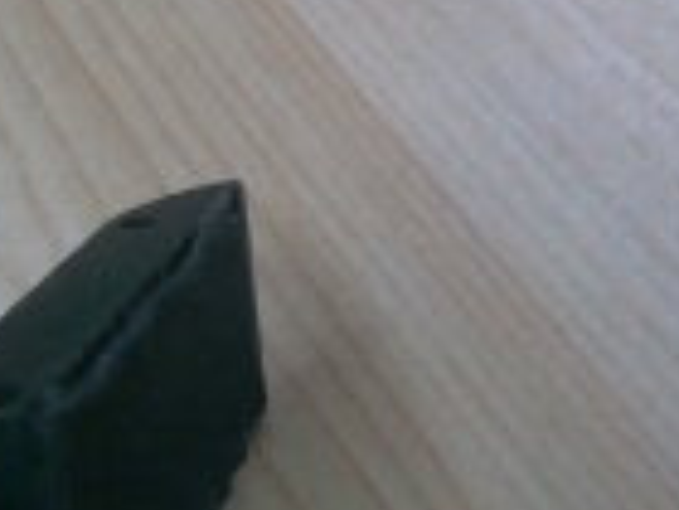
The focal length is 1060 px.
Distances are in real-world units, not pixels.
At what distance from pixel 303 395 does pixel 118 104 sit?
0.042m

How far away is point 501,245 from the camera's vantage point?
0.356 feet

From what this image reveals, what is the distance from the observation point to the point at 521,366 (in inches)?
4.06

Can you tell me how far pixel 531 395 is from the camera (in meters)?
0.102

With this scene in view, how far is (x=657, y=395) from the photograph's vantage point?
3.90 inches

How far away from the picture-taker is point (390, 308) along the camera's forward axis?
4.26 inches

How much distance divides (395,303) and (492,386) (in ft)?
0.043

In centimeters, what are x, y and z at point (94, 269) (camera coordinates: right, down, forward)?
(-1.6, 0.1, 7.8)

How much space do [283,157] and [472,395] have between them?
3.4 cm

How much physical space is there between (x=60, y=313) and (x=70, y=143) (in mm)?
56

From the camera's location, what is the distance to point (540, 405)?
3.98 inches

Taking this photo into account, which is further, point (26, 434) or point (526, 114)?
point (526, 114)

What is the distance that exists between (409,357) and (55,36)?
59 millimetres

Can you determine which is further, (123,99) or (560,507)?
(123,99)

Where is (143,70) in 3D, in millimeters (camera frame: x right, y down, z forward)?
(-22, -21, 127)

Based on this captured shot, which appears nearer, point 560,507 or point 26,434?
point 26,434

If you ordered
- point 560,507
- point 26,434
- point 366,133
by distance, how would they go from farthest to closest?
point 366,133 → point 560,507 → point 26,434

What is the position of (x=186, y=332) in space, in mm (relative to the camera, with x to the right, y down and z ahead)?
(-10, 5, 79)

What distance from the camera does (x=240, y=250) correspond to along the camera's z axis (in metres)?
0.088

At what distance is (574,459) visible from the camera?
0.098 metres

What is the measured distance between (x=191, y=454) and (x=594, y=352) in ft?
0.137

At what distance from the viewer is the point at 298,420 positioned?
105mm

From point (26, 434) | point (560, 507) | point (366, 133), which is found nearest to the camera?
point (26, 434)
